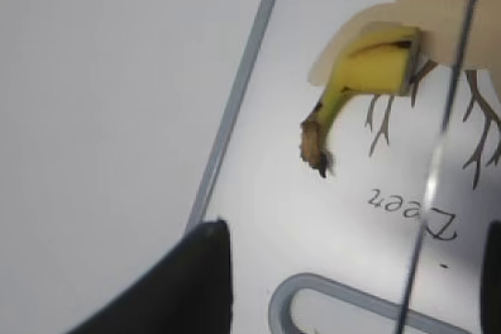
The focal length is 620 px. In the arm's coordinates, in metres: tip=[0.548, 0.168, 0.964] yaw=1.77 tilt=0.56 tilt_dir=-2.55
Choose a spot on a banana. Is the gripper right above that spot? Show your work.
Banana: at (372, 72)
Spot straight below the gripper: (439, 228)
Offset right in the image ≈ -0.029 m
Offset up in the image ≈ 0.074 m
Image right, in the arm's axes = (cos(yaw), sin(yaw)) = (cos(1.77), sin(1.77)) = (-0.198, 0.980)
Image up, in the arm's axes = (-sin(yaw), cos(yaw)) = (-0.980, -0.198)
Move = offset right * image right + offset up * image up = -0.029 * (-0.198, 0.980) + 0.074 * (-0.980, -0.198) = (-0.067, -0.043) m
New position = tip + move = (0.548, 0.168) + (-0.067, -0.043) = (0.481, 0.125) m
Length of the move = sqrt((-0.067)^2 + (-0.043)^2) = 0.080 m
Lined up (within 0.02 m)? 0.080 >= 0.02, so no
